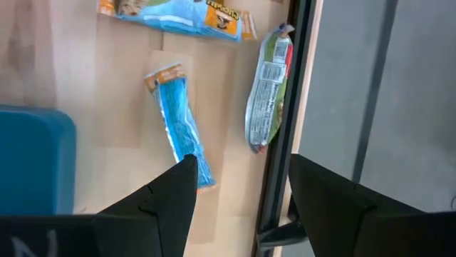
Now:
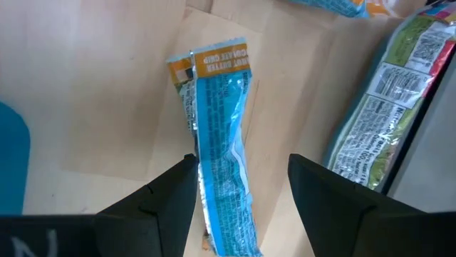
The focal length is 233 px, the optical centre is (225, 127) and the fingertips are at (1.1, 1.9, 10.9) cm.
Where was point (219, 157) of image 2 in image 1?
[177, 122]
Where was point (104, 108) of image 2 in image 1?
[112, 109]
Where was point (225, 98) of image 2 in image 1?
[174, 92]
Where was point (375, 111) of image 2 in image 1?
[264, 88]
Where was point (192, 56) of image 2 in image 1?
[156, 73]
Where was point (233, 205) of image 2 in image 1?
[190, 150]
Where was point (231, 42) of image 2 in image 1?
[173, 64]
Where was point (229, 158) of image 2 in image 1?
[183, 123]
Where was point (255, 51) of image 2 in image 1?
[190, 66]
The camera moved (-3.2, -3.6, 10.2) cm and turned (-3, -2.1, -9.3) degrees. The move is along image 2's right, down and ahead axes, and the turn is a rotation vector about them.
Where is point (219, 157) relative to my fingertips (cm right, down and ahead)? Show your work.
In image 1: (177, 122)
Lens distortion: small
With the camera's turn undone = (177, 122) rotated by (3, 2.1, 9.3) degrees = (188, 103)
Disparity in y = 103 - 157 = -54 px
Pixels from centre = 103 - 127 = -24 px
Depth = (focal length * move down - pixels from centre * move ahead) / disparity = (233 * (-3.6) - (-24) * 10.2) / (-54) = (-838.8 - (-244.8)) / (-54) = -594 / (-54) = 11.0 cm
Right of the camera = (x - centre x) * depth / focal length = (219 - 225) * 11.0 / 233 = -0.3 cm
Down from the camera = (y - centre y) * depth / focal length = (157 - 127) * 11.0 / 233 = 1.4 cm
Offset = (right, down, depth) - fingertips = (-0.3, 1.4, 11.0) - (1.1, 1.9, 10.9) = (-1.4, -0.5, 0.1) cm
If I closed now, would that point be between the fingertips? yes
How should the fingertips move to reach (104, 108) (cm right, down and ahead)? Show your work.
In image 1: (112, 109)
Lens distortion: small
With the camera's turn undone = (112, 109) rotated by (3, 2.1, 9.3) degrees = (127, 80)
Disparity in y = 80 - 108 = -28 px
Pixels from centre = 80 - 127 = -47 px
Depth = (focal length * move down - pixels from centre * move ahead) / disparity = (233 * (-3.6) - (-47) * 10.2) / (-28) = (-838.8 - (-479.4)) / (-28) = -359.4 / (-28) = 12.8 cm
Right of the camera = (x - centre x) * depth / focal length = (104 - 225) * 12.8 / 233 = -6.6 cm
Down from the camera = (y - centre y) * depth / focal length = (108 - 127) * 12.8 / 233 = -1.0 cm
Offset = (right, down, depth) - fingertips = (-6.6, -1.0, 12.8) - (1.1, 1.9, 10.9) = (-7.7, -2.9, 1.9) cm
If I closed now, would that point be between the fingertips? no
